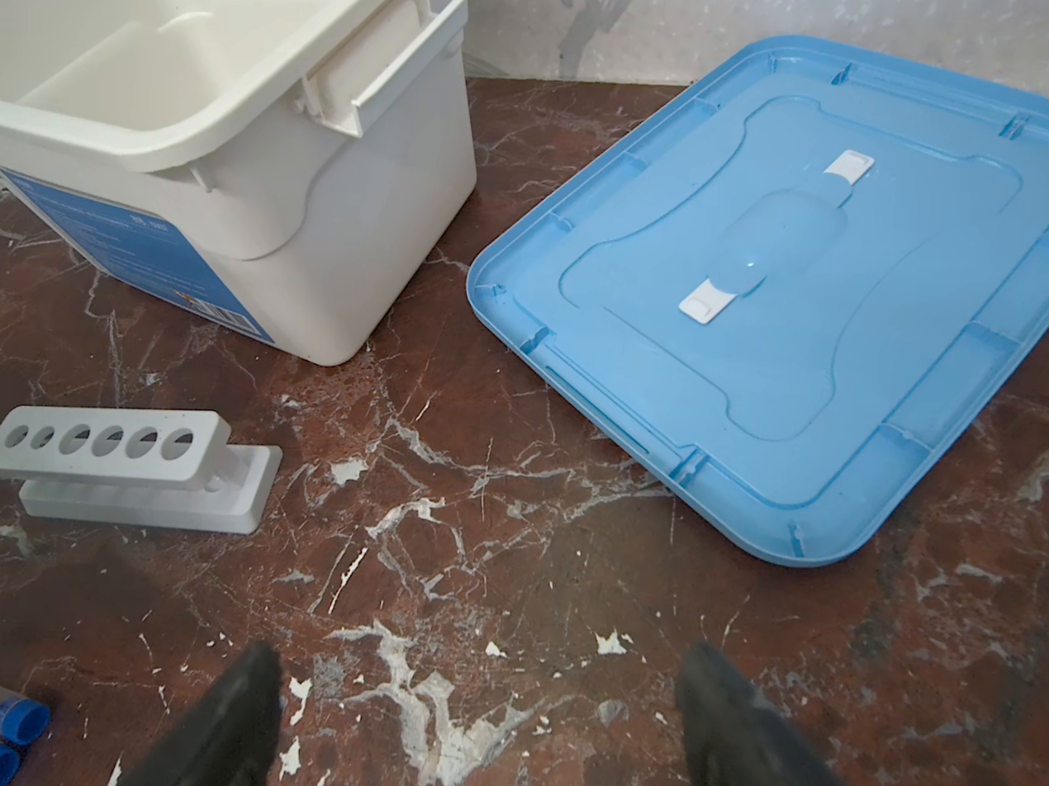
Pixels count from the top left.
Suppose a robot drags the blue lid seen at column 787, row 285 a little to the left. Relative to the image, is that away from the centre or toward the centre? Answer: toward the centre
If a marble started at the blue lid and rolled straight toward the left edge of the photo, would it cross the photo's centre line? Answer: yes
